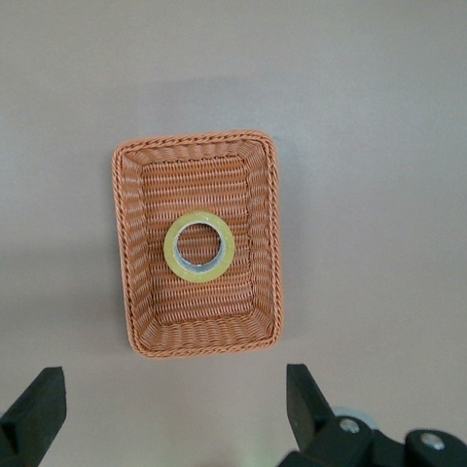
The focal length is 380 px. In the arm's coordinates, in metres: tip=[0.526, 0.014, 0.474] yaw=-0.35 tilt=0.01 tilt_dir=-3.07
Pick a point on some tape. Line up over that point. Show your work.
Tape: at (195, 272)
Where the gripper would land: (193, 237)
Error right in the image ≈ 0.002 m
Error up in the image ≈ -0.052 m
Image right, in the arm's axes = (cos(yaw), sin(yaw)) = (cos(-0.35), sin(-0.35)) = (0.939, -0.343)
Image up, in the arm's axes = (-sin(yaw), cos(yaw)) = (0.343, 0.939)
Move = error right * image right + error up * image up = 0.002 * (0.939, -0.343) + (-0.052) * (0.343, 0.939) = (-0.016, -0.050) m
Goal = tip + move = (0.526, 0.014) + (-0.016, -0.050) = (0.510, -0.036) m
Length of the move = sqrt((-0.016)^2 + (-0.050)^2) = 0.052 m
Lined up before the move (within 0.02 m)? 0.052 >= 0.02, so no
